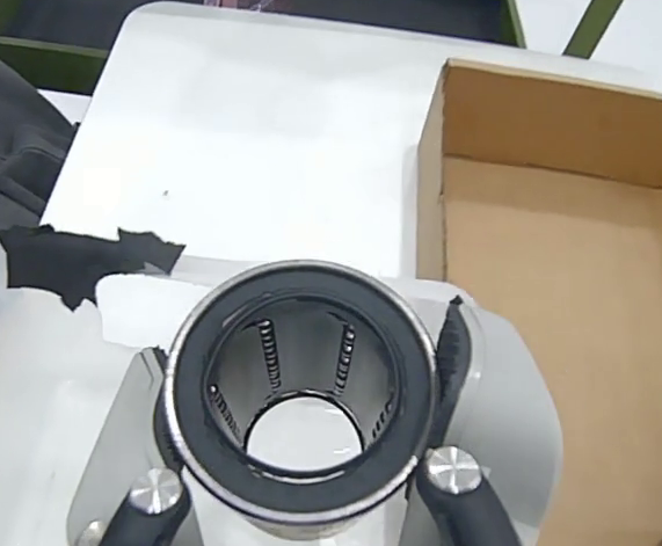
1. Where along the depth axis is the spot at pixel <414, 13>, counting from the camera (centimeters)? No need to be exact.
Approx. 84 cm
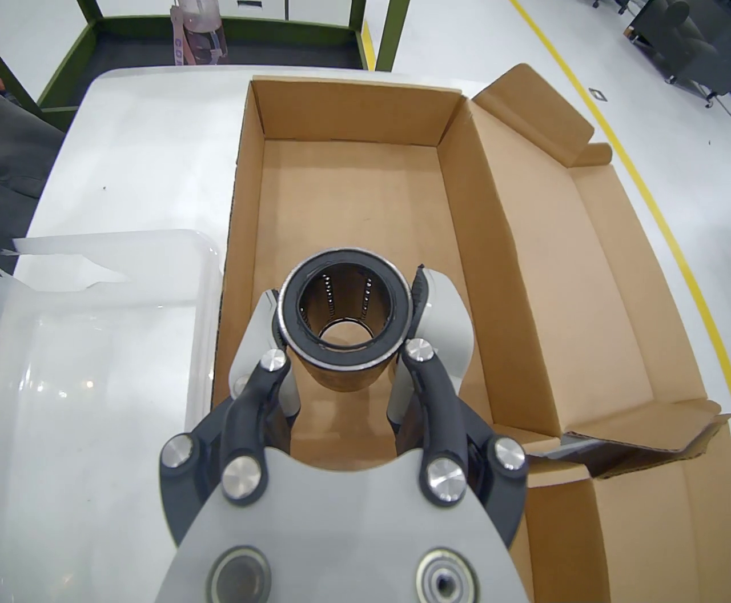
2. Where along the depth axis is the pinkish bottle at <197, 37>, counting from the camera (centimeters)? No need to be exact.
Approx. 52 cm
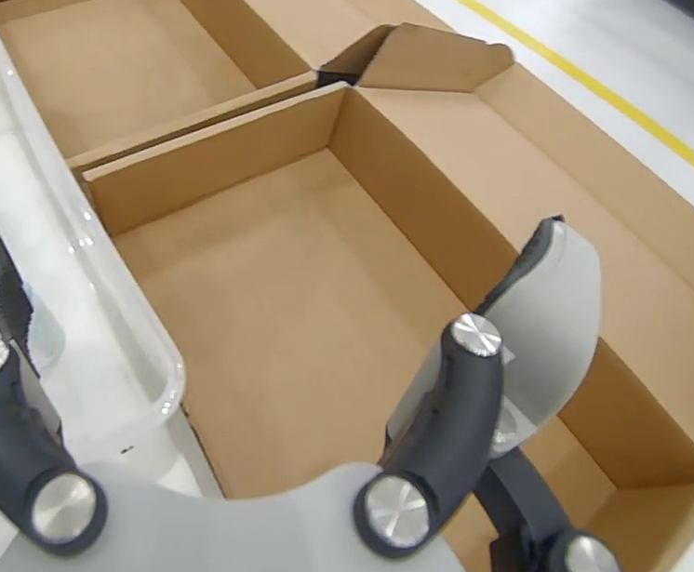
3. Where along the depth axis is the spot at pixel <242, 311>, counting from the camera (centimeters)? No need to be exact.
Approx. 31 cm
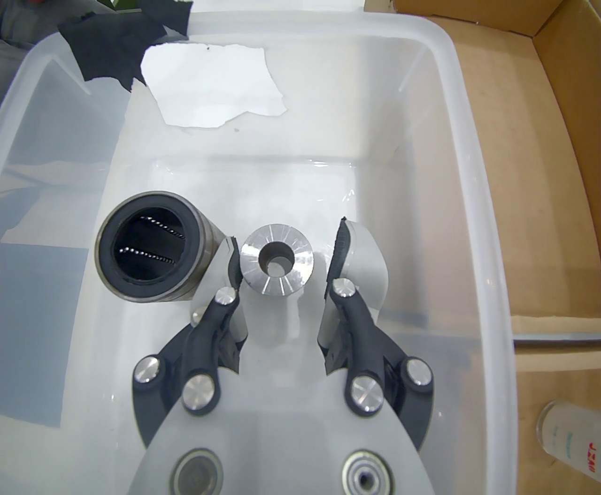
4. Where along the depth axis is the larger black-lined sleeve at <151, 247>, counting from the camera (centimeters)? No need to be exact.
Approx. 12 cm
